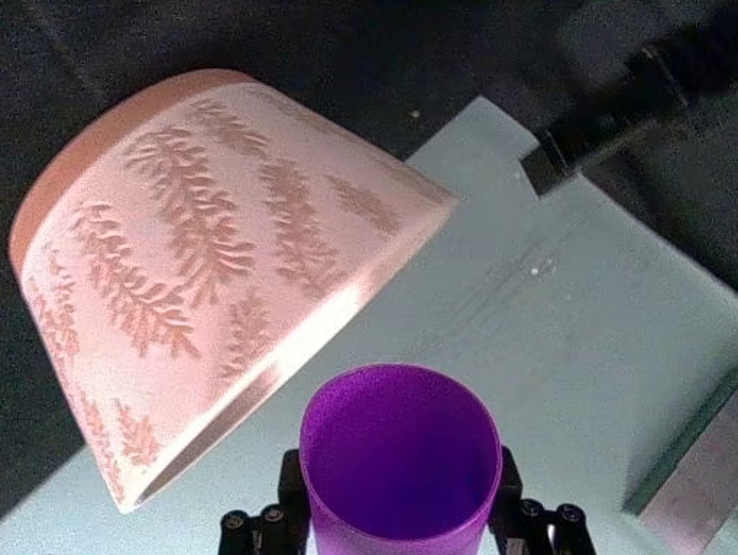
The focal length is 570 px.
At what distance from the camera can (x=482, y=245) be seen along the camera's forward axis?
2.639ft

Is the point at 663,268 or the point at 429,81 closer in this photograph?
the point at 429,81

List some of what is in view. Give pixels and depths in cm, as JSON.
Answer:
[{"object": "cup", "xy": [400, 481], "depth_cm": 17.3}, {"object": "leaf-patterned bowl wall", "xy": [206, 252], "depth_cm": 12.5}]

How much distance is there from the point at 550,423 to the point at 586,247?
10.02 inches

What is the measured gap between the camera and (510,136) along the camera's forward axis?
84.3 cm

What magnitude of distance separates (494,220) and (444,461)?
2.228ft

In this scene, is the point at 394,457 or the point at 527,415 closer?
the point at 394,457

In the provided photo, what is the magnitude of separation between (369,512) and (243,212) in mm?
103

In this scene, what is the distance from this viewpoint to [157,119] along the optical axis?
141mm

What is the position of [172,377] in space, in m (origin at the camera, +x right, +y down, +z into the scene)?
(-0.042, 0.021, 0.121)

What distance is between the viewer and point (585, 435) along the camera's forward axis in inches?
30.33

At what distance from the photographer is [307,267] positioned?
0.404 ft

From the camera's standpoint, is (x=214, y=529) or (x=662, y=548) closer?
(x=214, y=529)

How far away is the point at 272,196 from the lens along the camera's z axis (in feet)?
0.430

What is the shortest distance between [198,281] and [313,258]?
0.025 m

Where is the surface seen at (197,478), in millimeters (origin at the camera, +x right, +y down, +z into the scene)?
(-213, 250, 709)

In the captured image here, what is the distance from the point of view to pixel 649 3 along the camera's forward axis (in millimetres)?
686

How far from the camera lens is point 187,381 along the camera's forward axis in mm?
120
